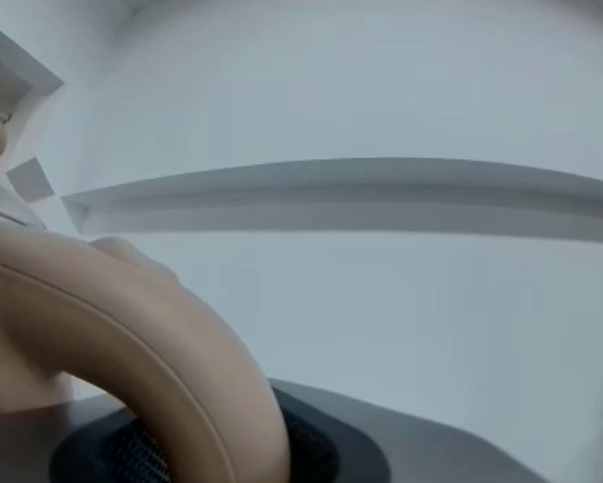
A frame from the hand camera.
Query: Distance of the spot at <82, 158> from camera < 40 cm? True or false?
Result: False.
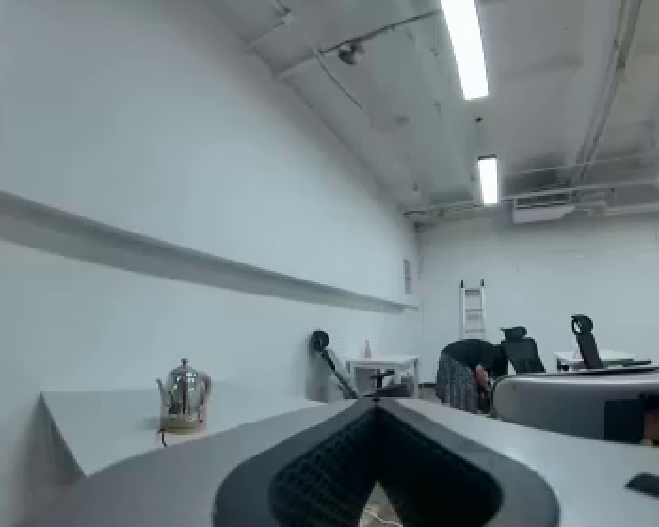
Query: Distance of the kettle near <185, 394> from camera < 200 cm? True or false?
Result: True.
